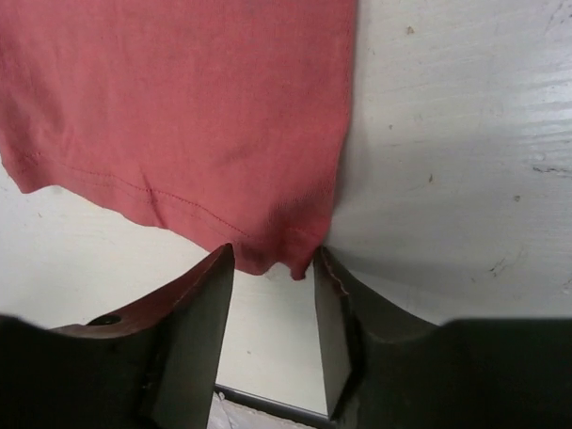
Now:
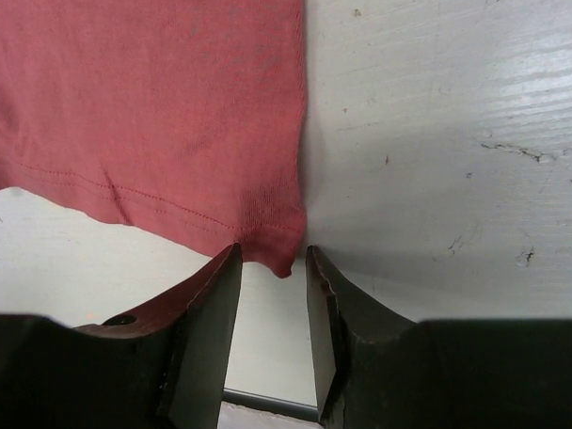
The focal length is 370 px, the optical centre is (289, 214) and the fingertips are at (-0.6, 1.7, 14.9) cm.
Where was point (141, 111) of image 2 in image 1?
[183, 119]
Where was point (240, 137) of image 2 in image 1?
[279, 149]
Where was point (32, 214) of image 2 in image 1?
[70, 212]
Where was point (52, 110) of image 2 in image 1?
[96, 114]
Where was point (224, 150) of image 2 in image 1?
[262, 160]
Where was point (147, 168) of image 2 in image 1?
[185, 174]
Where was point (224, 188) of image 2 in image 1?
[258, 198]
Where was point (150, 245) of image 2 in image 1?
[181, 248]
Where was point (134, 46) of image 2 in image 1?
[181, 56]
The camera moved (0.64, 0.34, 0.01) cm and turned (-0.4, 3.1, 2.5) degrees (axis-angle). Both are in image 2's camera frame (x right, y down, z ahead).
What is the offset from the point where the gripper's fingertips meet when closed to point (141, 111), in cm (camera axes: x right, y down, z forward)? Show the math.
In image 1: (183, 119)
Lens distortion: small
Without the rotation = (183, 119) rotated by (0.4, -3.1, -2.5) degrees = (157, 120)
Parallax in x = 157 − 141 = 16 px
Pixels from centre = 157 − 289 = -132 px
Depth = (focal length × move right − pixels from centre × move ahead) ÷ parallax = (370 × 0.64 − (-132) × 0.01) ÷ 16 = (236.8 − (-1.32)) ÷ 16 = 238.12 ÷ 16 = 14.9 cm
Right of the camera = (x − centre x) × depth ÷ focal length = (141 − 289) × 14.9 ÷ 370 = -6.0 cm
Down from the camera = (y − centre y) × depth ÷ focal length = (111 − 214) × 14.9 ÷ 370 = -4.1 cm
From the fingertips = (right, down, depth) − fingertips = (-6.0, -4.1, 14.9) − (-0.6, 1.7, 14.9) = (-5.4, -5.8, 0.0) cm
Would closing now pinch that exact spot? no
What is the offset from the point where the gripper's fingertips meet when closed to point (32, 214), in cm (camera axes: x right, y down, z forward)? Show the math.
In image 1: (70, 212)
Lens distortion: small, but the shift is too small to rely on once the turn is undone
Depth ≈ 21.9 cm
Right of the camera ≈ -15.4 cm
Down from the camera ≈ 0.0 cm
From the fingertips = (right, down, depth) − fingertips = (-15.4, 0.0, 21.9) − (-0.6, 1.7, 14.9) = (-14.8, -1.7, 7.0) cm
Would closing now pinch that exact spot? no
